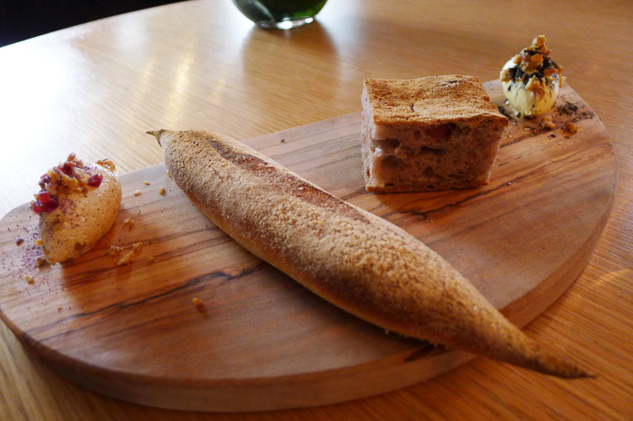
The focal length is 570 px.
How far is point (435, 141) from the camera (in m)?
0.259
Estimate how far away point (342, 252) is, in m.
0.202
